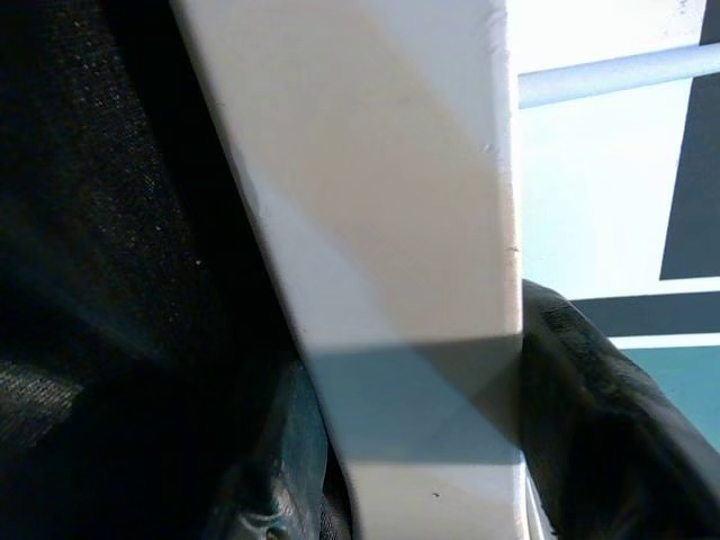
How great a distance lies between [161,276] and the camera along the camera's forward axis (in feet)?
0.247

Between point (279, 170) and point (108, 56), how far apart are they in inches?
1.14

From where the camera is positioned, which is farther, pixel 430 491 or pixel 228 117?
pixel 430 491

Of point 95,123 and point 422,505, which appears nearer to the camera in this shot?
point 95,123

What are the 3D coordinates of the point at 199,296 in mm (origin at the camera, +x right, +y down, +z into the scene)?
(-28, 6, 79)

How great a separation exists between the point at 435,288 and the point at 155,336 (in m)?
0.047

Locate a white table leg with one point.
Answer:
(619, 73)

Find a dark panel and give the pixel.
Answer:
(692, 169)

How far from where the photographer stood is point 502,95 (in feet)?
0.194

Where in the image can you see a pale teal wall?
[585, 203]

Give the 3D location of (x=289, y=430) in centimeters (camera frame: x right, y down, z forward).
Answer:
(-1.0, 2.4, 6.6)

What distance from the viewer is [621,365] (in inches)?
2.41

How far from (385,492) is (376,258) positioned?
53mm

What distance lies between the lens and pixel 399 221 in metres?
0.065

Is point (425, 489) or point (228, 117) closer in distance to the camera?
point (228, 117)

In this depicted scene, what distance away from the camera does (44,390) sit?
0.069 meters

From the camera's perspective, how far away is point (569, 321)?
2.74 inches

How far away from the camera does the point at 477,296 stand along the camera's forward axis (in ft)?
0.222

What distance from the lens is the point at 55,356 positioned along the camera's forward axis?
0.228ft

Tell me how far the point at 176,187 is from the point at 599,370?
67 mm
